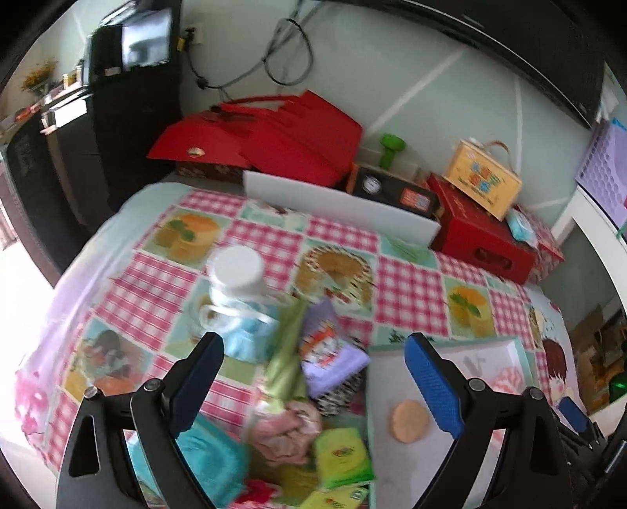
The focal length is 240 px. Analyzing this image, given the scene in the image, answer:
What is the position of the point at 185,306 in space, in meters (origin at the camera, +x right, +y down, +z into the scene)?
(-0.162, 0.048, 0.274)

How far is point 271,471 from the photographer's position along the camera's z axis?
0.17 meters

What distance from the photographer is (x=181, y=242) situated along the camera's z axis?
1.095 ft

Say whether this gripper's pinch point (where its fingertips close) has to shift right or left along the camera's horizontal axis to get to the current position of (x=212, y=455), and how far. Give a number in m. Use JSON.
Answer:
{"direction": "left", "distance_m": 0.067}

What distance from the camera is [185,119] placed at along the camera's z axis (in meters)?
0.53

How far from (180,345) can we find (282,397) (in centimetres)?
14.5

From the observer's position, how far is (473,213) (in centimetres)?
49.4

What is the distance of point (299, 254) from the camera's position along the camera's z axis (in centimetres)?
35.9

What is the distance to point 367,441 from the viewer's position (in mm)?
188

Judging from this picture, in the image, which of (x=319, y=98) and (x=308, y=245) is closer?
(x=308, y=245)

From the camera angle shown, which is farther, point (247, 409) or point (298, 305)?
point (298, 305)

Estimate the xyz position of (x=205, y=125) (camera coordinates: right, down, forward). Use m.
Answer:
(-0.277, -0.370, 0.494)

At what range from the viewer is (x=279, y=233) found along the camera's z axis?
1.242 ft

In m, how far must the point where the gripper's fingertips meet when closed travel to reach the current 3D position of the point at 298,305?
0.15

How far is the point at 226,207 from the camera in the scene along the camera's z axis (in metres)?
0.40

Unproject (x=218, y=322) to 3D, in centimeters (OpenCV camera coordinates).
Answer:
(-8.7, 5.0, 20.9)

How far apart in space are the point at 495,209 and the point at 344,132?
435 millimetres

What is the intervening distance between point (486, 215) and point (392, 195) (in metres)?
0.33

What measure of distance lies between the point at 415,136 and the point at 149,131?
0.75m

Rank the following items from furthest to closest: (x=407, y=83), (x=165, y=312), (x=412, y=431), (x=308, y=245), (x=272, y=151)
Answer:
(x=407, y=83) > (x=272, y=151) > (x=308, y=245) > (x=165, y=312) > (x=412, y=431)

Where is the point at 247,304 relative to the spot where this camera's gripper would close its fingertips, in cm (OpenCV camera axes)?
(-5.5, -0.5, 6.8)

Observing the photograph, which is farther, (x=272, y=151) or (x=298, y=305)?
(x=272, y=151)

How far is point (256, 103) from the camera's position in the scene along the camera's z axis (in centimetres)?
49.4

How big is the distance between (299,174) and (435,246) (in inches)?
13.65

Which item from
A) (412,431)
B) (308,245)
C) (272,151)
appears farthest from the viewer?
(272,151)

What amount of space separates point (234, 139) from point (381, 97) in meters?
0.41

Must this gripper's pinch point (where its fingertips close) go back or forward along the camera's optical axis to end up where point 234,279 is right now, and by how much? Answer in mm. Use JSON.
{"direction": "forward", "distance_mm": 67}
